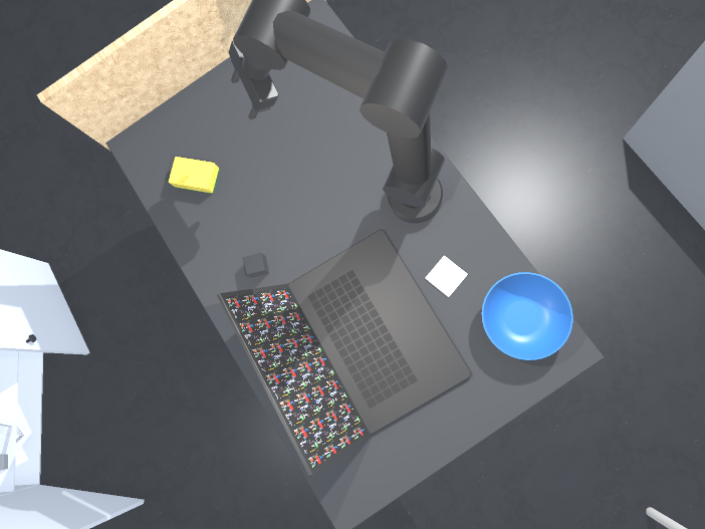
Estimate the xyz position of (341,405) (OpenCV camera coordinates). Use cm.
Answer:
(-2.1, 27.6, 114.4)

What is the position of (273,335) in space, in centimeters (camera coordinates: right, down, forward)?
(-15.0, 13.5, 110.1)

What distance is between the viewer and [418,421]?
1168 millimetres

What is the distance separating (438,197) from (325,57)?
19.08 inches

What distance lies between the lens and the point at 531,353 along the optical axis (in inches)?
44.67

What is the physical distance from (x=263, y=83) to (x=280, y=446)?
1.464 m

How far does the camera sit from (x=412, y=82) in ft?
2.409

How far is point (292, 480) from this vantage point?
6.774ft

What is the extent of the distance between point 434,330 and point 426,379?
3.91 inches

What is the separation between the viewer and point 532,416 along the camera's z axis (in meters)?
2.006

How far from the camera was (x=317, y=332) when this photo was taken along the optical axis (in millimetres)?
1212

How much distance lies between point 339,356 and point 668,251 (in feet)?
4.690

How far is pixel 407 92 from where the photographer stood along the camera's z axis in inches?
28.83

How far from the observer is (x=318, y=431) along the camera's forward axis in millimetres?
1046

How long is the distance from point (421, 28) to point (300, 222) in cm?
140.6

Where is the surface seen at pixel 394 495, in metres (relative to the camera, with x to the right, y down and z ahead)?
(0.081, 0.452, 1.148)

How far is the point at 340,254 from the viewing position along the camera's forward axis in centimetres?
123.7

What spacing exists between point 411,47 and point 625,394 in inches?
65.42
